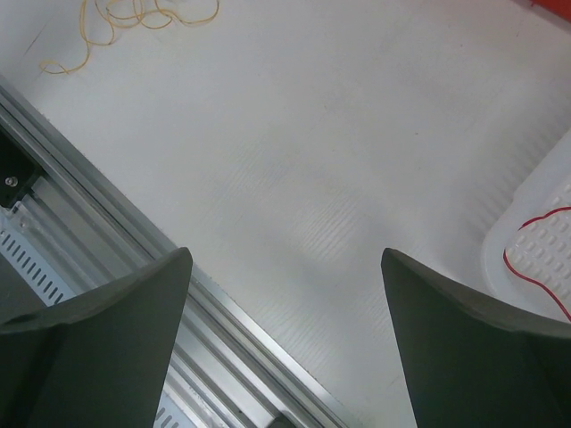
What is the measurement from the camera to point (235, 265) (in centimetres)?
37.9

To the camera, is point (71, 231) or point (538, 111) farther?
point (71, 231)

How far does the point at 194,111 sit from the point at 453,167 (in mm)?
289

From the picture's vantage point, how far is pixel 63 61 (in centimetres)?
44.8

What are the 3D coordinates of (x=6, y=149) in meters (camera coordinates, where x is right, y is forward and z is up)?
(-0.354, 0.436, 0.088)

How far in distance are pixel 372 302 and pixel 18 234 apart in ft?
1.449

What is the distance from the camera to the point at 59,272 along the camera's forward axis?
422mm

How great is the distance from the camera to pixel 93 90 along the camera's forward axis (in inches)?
17.10

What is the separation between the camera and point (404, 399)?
335mm

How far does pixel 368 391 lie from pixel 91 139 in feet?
1.412

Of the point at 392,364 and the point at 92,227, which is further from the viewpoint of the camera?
the point at 92,227

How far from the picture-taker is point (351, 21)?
37.6 centimetres

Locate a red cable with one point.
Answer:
(505, 257)

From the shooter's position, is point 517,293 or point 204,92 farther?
point 204,92

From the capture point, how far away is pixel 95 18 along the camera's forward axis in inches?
17.43

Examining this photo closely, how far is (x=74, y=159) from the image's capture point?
0.432m

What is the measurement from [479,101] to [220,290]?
33.1 centimetres

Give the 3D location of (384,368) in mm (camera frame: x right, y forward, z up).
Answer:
(96, 341, -148)
